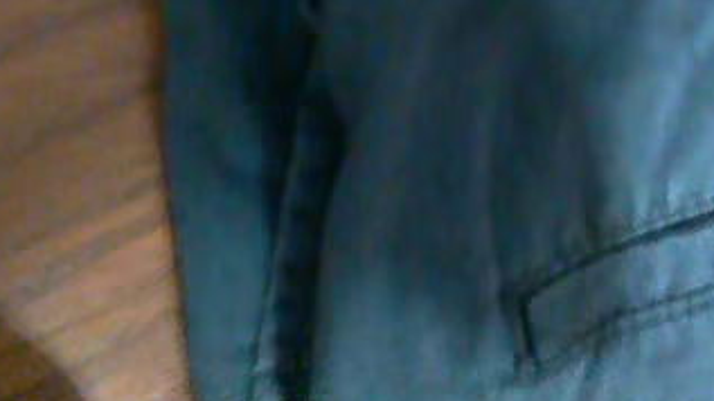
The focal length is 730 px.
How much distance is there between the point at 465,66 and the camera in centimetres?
12.3

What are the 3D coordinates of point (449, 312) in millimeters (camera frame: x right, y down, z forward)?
(17, 20, 128)

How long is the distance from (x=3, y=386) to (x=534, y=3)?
10.2 centimetres

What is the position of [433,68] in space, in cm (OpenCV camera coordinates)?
(1.3, -2.2, 12.0)

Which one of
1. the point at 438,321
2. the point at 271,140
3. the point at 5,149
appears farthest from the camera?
the point at 438,321

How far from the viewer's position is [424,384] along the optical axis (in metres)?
0.13

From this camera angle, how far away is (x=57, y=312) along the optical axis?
0.09m

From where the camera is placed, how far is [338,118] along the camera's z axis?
0.11 meters

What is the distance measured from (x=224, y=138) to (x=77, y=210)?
2.1 cm

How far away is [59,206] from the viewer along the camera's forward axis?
9.1cm

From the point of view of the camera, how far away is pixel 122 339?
0.10 meters

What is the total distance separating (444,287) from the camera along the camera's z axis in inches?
4.98

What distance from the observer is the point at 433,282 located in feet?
0.41

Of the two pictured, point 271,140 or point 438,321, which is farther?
point 438,321

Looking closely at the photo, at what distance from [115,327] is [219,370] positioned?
0.058 feet

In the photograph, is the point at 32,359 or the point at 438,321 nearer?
the point at 32,359

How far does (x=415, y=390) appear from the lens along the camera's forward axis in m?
0.13

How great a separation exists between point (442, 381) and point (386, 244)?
3.0cm

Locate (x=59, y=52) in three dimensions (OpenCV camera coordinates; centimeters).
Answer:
(-3.4, -1.7, 8.8)

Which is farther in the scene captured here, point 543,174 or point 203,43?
point 543,174

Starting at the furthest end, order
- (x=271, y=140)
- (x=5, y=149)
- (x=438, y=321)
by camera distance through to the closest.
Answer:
(x=438, y=321), (x=271, y=140), (x=5, y=149)
